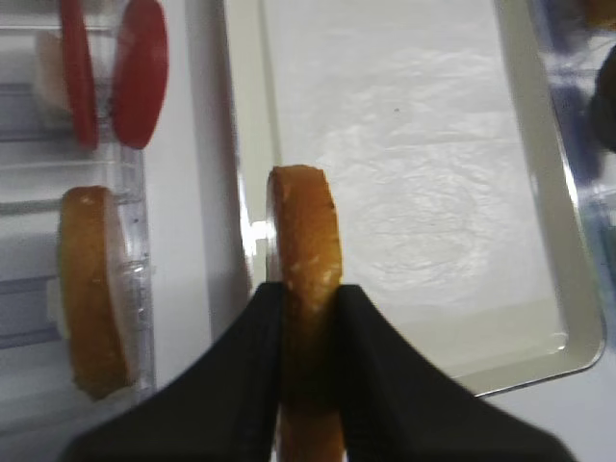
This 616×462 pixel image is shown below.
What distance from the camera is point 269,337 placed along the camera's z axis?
0.091 meters

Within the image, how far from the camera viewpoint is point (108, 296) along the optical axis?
0.615ft

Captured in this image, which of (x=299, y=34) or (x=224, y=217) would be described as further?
(x=299, y=34)

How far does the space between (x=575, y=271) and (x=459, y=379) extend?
0.405 ft

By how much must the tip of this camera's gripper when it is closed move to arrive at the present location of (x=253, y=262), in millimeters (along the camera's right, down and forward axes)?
(-36, 5, 173)

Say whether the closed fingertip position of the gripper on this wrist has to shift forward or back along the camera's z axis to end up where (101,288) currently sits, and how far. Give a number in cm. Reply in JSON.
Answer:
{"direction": "forward", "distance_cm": 6.5}

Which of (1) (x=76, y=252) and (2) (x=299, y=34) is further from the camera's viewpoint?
(2) (x=299, y=34)

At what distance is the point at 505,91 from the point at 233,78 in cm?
22.4

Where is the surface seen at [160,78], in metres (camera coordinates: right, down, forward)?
(-0.073, -0.064, 0.233)

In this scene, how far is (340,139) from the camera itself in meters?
0.335

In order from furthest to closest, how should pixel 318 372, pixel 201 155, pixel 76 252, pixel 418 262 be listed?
pixel 418 262 > pixel 201 155 > pixel 76 252 > pixel 318 372

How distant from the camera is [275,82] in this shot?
329 millimetres

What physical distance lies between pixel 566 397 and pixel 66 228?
1.142 feet

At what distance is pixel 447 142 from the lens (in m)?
0.361

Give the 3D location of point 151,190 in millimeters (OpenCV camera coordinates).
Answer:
(-97, -12, 293)

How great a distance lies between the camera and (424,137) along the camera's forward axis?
0.356m

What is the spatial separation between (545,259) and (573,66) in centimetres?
17.6

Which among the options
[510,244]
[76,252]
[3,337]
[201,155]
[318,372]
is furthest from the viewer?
[510,244]

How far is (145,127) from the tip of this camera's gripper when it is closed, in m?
0.161

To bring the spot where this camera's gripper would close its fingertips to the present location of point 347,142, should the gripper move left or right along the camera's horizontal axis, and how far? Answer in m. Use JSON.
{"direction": "right", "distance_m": 0.027}

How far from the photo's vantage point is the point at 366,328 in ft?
0.301

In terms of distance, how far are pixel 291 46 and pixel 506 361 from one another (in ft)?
0.894

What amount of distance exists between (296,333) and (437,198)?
10.28 inches

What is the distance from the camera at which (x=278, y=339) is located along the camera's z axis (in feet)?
0.336

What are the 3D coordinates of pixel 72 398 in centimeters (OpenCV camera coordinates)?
(-12.7, 10.2, 25.6)

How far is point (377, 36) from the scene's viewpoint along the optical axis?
1.190 ft
